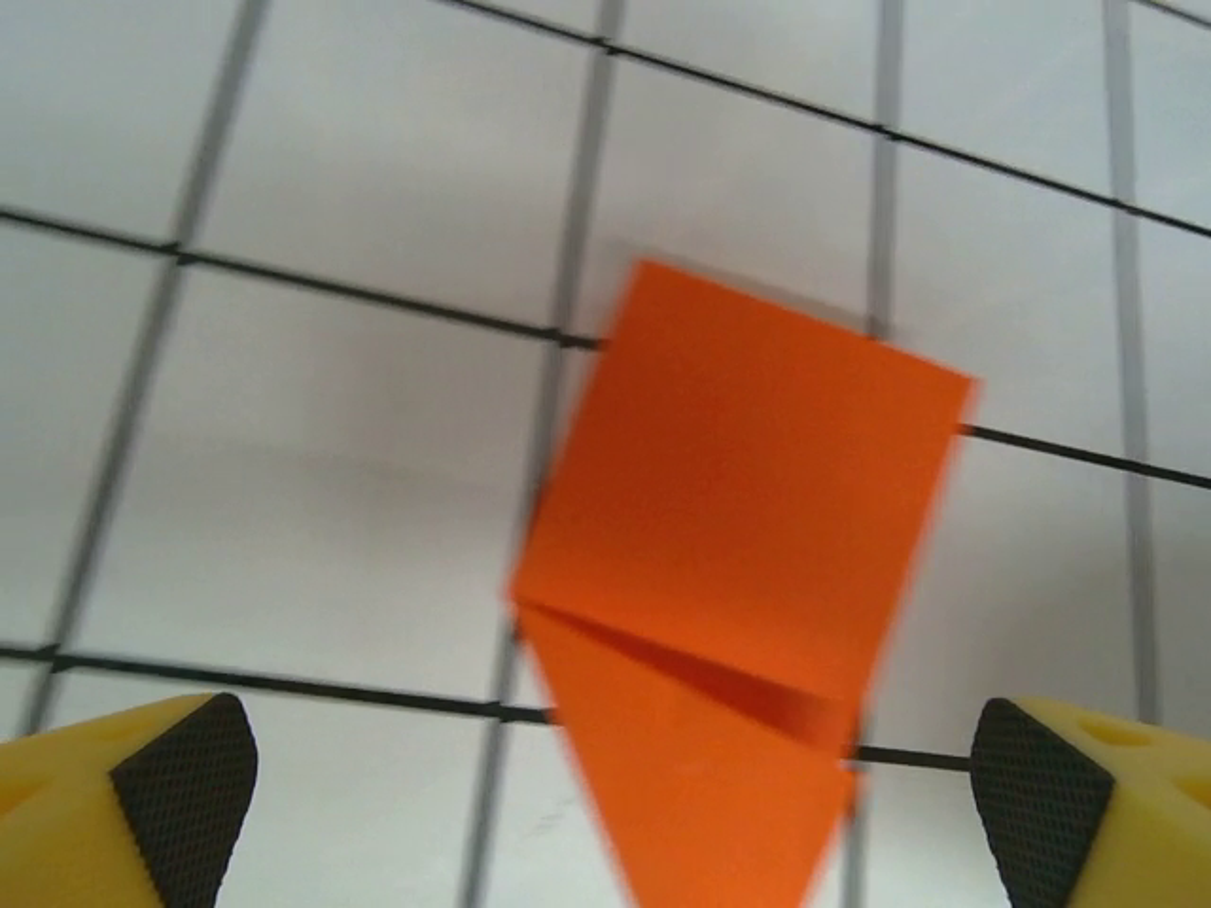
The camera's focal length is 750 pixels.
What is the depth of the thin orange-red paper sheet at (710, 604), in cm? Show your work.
Physical size ≈ 14.6 cm
Edges: (621, 862), (809, 319)
Size in the image = sqrt((809 - 621)^2 + (862 - 319)^2) = 575 px
Distance from the camera = focal length * physical size / size in the image = 750 * 14.6 / 575 = 19.0 cm
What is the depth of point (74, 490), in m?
0.172
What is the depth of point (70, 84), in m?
0.191
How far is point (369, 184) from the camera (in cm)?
20.5
